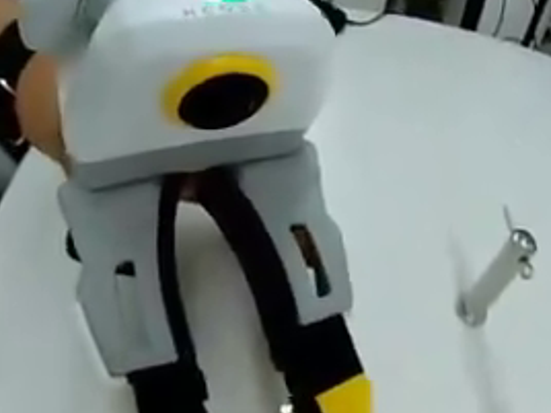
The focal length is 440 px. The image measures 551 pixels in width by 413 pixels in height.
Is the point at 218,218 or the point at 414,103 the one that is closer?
the point at 218,218

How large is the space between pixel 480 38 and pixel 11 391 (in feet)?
1.89

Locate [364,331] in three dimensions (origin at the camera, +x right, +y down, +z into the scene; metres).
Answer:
(0.044, 0.060, 0.204)

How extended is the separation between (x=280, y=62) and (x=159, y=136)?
3.8cm

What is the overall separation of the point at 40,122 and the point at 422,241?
0.21m

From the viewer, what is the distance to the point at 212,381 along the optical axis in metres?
0.18

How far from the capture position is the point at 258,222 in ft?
0.47

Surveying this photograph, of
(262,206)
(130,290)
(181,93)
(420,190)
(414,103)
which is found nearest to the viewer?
(181,93)

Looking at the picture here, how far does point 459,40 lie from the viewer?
1.505 feet

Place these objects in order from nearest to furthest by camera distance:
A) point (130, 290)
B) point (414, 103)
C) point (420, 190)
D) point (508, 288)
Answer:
1. point (130, 290)
2. point (508, 288)
3. point (420, 190)
4. point (414, 103)

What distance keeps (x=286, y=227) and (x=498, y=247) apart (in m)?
0.17

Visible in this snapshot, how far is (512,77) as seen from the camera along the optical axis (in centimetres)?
41.5

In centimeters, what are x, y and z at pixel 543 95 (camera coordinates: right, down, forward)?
(28.3, -13.9, 39.9)

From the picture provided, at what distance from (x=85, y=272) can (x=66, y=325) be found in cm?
9.9

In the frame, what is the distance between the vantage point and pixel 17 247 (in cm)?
23.3

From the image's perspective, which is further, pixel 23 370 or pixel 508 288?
pixel 508 288

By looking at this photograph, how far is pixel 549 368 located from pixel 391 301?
0.10 meters

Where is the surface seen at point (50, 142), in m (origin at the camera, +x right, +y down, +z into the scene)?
(-0.084, -0.029, 0.151)

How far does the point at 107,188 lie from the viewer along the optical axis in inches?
5.14

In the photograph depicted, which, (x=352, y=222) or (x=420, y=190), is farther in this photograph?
(x=420, y=190)

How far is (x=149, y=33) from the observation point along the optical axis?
3.20 inches

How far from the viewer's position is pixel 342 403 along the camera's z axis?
130 mm

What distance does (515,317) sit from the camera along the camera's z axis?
215 mm
